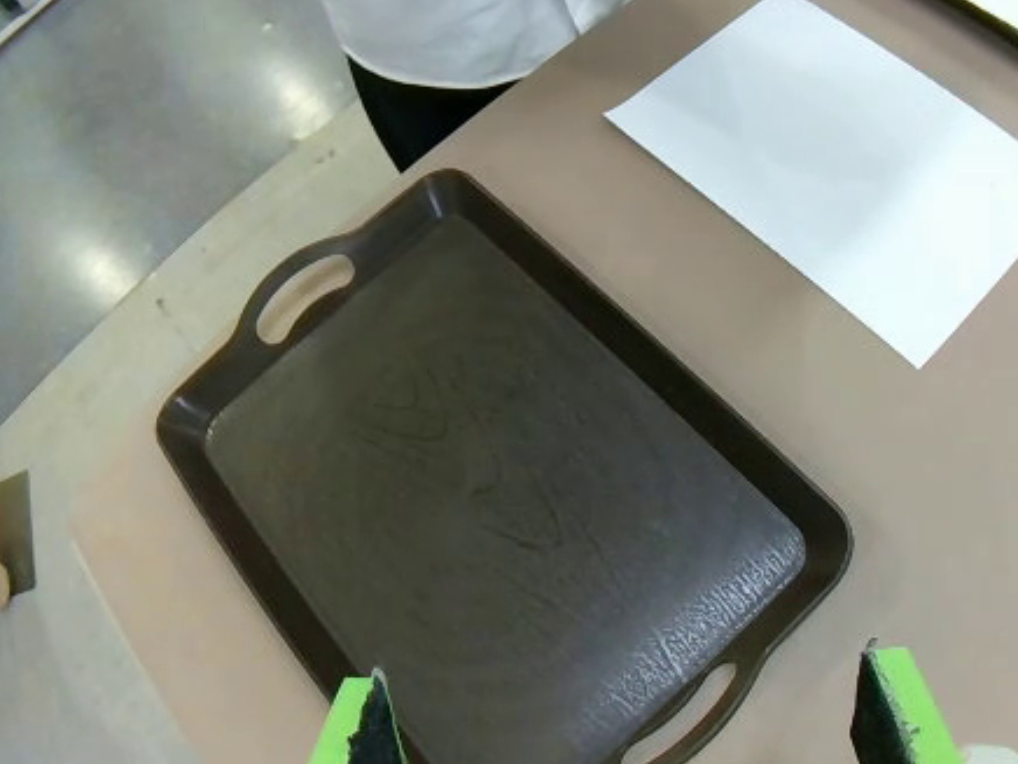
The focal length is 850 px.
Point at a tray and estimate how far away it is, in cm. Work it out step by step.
Pixel: (472, 489)
Opposite edges: (322, 686), (649, 336)
Size in the image = √((649 - 322)² + (686 - 336)²) = 479 px
Real size ≈ 29.1 cm
Distance from the camera = focal length · real size / size in the image = 850 · 29.1 / 479 = 51.6 cm
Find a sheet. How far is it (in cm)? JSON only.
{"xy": [867, 174], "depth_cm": 56.6}
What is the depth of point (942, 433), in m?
0.494
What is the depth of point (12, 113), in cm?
212.1
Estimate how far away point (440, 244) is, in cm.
58.9
